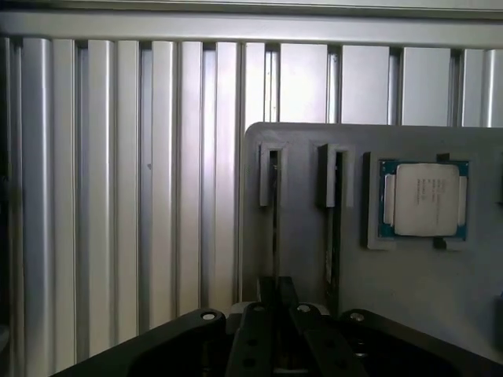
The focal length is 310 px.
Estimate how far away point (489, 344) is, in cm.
19.4
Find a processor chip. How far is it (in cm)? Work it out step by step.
Pixel: (424, 200)
Opposite edges: (381, 198), (465, 200)
Apparent size = √((465 - 381)² + (200 - 198)²) = 84 px
Physical size ≈ 5.0 cm
Distance = focal length × physical size / apparent size = 310 × 5.0 / 84 = 18.5 cm
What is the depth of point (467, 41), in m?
0.197
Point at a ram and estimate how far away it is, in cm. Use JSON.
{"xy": [275, 204], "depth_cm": 18.4}
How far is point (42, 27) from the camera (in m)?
0.192
